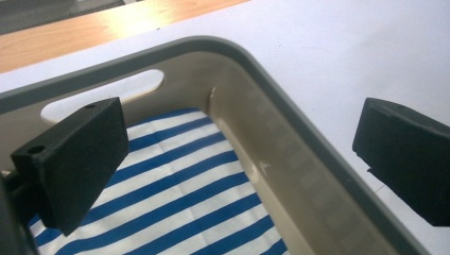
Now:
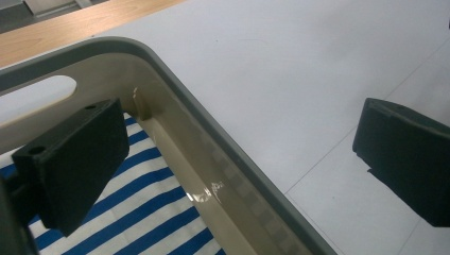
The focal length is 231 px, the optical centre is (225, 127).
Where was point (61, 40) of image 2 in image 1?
[125, 30]
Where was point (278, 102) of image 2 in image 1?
[341, 114]
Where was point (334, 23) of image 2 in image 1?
[398, 38]
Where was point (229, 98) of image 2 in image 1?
hidden
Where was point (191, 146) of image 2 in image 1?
[268, 151]
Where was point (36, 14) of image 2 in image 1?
[78, 0]
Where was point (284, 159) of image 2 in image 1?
hidden
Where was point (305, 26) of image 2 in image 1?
[367, 37]
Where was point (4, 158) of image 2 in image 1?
hidden
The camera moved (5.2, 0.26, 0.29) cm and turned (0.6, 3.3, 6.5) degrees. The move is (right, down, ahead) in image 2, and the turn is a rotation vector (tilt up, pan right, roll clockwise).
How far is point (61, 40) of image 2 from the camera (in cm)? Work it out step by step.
Same point in image 1: (125, 30)
Lens distortion: small
Corrected for the turn = (125, 30) rotated by (-0.6, -3.3, -6.5) degrees = (99, 43)
Parallax in x = 99 - 61 = 38 px
Pixels from centre = 99 - 225 = -126 px
Depth = (focal length * move right - pixels from centre * move ahead) / parallax = (231 * 5.2 - (-126) * 0.29) / 38 = (1201.2 - (-36.54)) / 38 = 1237.74 / 38 = 32.6 cm
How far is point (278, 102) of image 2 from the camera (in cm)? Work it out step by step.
Same point in image 1: (341, 114)
Lens distortion: small
Corrected for the turn = (341, 114) rotated by (-0.6, -3.3, -6.5) degrees = (323, 105)
Parallax in x = 323 - 278 = 45 px
Pixels from centre = 323 - 225 = 98 px
Depth = (focal length * move right - pixels from centre * move ahead) / parallax = (231 * 5.2 - 98 * 0.29) / 45 = (1201.2 - 28.42) / 45 = 1172.78 / 45 = 26.1 cm
